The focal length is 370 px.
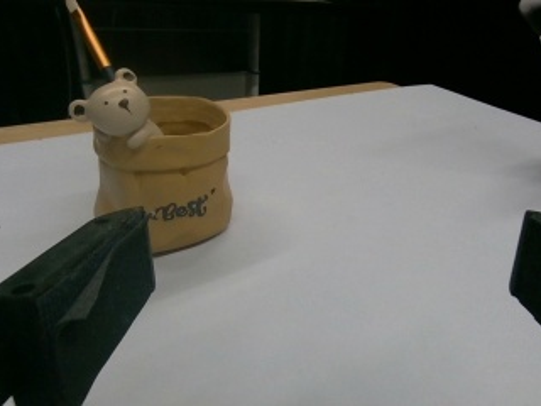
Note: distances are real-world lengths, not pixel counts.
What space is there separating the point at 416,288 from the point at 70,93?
1751 mm

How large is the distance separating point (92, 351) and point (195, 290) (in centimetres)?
14.3

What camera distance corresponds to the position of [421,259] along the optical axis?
9.37 inches

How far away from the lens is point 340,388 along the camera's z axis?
0.531 ft

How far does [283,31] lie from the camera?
221.6cm

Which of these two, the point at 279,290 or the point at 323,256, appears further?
the point at 323,256

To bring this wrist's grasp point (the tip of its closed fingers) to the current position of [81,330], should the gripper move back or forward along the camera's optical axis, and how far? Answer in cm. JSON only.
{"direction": "back", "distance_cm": 4.8}

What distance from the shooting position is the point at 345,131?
0.425 m

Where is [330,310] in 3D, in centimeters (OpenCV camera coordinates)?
(3.3, 5.9, 19.9)

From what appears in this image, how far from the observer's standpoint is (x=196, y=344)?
0.180m

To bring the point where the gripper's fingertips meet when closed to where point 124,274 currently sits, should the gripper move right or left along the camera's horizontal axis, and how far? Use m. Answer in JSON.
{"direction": "left", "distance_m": 0.047}

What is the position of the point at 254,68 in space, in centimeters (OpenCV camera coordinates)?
(-7.6, -66.9, 183.6)

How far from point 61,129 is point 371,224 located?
0.355m

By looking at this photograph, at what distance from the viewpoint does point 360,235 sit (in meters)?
0.257

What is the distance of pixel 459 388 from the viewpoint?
0.534 ft

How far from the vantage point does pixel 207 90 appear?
1.851 metres

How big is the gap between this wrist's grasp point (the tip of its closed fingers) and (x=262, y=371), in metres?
0.092

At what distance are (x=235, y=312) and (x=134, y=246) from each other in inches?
4.94

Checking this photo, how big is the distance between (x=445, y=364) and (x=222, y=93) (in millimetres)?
1863

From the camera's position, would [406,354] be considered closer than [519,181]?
Yes

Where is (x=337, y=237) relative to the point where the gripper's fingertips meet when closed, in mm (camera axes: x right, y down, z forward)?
(30, 17, 142)

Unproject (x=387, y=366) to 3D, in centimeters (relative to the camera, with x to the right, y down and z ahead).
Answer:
(5.6, 7.8, 17.2)

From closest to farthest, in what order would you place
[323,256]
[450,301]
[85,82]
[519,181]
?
[450,301] < [323,256] < [519,181] < [85,82]

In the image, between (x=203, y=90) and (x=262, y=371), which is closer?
(x=262, y=371)

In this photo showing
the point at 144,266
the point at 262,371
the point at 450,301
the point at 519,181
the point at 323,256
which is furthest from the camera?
the point at 519,181

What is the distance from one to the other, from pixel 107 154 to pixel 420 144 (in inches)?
12.96

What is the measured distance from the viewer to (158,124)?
25.0 centimetres
